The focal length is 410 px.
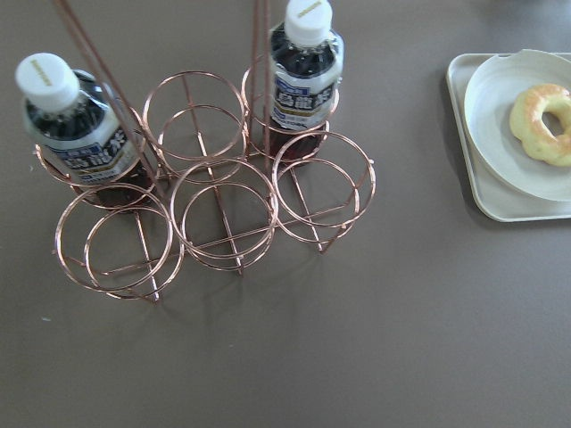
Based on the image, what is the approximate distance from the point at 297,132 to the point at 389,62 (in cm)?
23.6

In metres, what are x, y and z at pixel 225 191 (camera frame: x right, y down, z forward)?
(-0.067, -0.028, 0.458)

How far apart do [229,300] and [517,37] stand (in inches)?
19.95

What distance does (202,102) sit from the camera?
486 mm

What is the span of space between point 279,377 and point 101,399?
0.169 meters

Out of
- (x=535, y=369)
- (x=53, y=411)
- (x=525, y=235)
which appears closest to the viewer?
(x=53, y=411)

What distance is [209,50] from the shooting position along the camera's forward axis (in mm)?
507

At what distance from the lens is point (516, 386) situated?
1.396ft

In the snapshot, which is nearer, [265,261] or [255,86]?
[265,261]

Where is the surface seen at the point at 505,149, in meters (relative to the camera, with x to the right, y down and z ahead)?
(0.263, -0.080, 0.497)

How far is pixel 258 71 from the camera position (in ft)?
1.650

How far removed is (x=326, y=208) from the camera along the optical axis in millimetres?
463

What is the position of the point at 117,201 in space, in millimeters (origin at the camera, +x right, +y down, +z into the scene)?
(-163, -15, 401)

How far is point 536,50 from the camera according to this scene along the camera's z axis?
1.806ft

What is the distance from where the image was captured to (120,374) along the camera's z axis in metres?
0.396

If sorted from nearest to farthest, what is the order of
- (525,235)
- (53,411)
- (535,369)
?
(53,411) → (535,369) → (525,235)

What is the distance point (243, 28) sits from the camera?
1.707 ft

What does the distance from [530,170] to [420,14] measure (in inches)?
9.77

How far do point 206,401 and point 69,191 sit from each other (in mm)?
260

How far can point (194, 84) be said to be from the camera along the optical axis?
1.615ft

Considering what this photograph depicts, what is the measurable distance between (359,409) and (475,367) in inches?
5.07

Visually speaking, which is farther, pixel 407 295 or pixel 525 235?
pixel 525 235

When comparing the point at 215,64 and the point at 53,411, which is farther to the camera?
the point at 215,64
